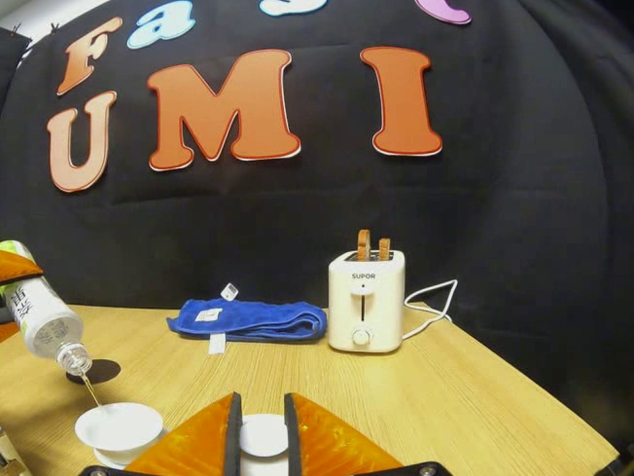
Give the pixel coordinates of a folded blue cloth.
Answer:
(248,317)

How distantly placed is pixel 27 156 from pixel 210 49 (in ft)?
2.430

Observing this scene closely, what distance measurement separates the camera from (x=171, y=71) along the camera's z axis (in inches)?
24.79

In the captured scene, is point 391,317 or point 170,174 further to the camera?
point 170,174

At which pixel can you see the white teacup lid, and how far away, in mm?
(264, 436), 104 mm

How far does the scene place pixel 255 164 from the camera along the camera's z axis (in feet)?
2.105

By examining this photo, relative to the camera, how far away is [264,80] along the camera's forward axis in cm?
61.2

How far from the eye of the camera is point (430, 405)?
11.46 inches

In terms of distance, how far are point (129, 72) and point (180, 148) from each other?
14.09 inches

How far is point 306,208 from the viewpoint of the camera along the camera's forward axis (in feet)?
2.125

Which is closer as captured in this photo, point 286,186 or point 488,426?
point 488,426

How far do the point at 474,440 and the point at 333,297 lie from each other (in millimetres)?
315

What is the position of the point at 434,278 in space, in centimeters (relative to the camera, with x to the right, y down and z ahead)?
(25.9, 9.5, 64.1)

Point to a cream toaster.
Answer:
(365, 299)

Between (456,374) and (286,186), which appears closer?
(456,374)

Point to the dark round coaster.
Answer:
(95,374)

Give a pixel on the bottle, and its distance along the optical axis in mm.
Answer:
(42, 314), 162 mm

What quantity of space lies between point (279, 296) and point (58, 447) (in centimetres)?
55.8

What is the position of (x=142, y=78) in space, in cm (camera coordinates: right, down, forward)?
(-43.9, -50.8, 64.0)

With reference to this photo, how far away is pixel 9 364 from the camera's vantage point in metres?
0.302

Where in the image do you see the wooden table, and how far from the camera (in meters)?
(469, 446), 0.205 meters

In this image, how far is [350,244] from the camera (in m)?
0.651

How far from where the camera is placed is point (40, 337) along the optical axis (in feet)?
0.515
